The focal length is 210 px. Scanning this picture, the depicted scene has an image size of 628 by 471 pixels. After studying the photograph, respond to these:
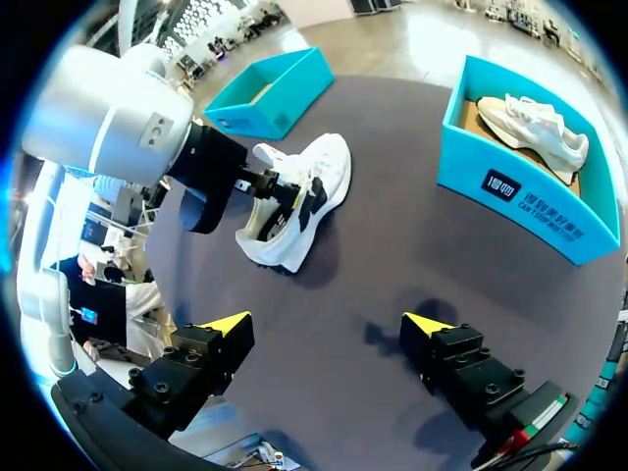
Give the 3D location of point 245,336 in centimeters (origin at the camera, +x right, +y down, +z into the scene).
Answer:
(-4.5, 5.2, 9.9)

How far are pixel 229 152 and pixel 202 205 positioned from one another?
0.204ft

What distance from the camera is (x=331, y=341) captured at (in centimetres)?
31.5

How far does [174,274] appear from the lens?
53.8cm

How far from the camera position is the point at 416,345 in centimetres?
8.6

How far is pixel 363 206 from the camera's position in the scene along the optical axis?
1.193ft

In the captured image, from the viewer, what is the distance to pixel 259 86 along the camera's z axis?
0.66 meters

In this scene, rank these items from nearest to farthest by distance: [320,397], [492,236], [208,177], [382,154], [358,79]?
1. [208,177]
2. [492,236]
3. [320,397]
4. [382,154]
5. [358,79]

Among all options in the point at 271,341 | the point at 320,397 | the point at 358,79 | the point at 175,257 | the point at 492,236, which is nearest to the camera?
the point at 492,236

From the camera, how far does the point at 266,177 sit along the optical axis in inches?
8.31

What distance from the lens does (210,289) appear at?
45.0 centimetres

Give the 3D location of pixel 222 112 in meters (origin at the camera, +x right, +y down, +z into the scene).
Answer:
(-0.320, -0.391, 0.476)

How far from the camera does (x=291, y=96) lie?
451mm

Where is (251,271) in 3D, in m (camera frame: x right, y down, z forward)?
(-0.162, 0.064, 0.414)

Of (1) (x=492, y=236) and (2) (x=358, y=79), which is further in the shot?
(2) (x=358, y=79)

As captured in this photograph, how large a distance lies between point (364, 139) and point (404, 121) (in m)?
0.11

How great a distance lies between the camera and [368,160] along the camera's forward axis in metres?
0.39

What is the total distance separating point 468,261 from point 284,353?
35.7 cm

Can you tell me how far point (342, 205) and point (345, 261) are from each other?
106 millimetres

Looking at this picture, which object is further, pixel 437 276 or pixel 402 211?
pixel 402 211

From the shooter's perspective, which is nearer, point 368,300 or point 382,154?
point 368,300

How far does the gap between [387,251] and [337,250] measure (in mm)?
87

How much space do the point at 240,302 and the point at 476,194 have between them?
500 mm
